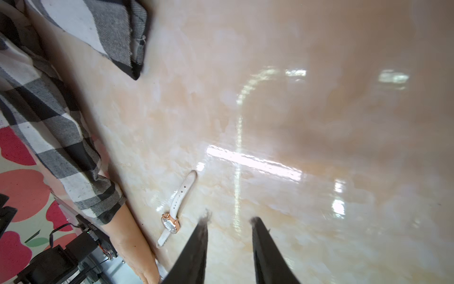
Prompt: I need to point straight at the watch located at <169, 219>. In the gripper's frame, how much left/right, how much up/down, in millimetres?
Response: left 83 millimetres; down 109 millimetres

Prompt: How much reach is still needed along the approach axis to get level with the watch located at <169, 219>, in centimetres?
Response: about 9.3 centimetres

